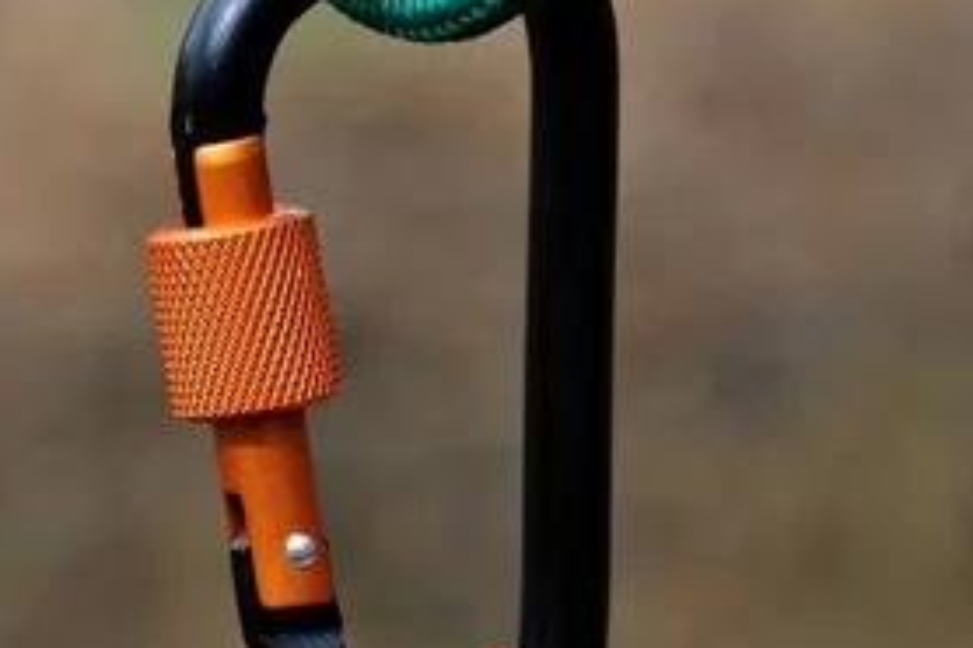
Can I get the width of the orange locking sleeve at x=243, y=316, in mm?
Looks like 14 mm.
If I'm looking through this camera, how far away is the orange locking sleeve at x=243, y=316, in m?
That's 0.279 m.
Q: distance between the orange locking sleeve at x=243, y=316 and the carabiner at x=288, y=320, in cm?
Around 0.4 cm.
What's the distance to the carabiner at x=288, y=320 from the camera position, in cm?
28.0 cm or so.
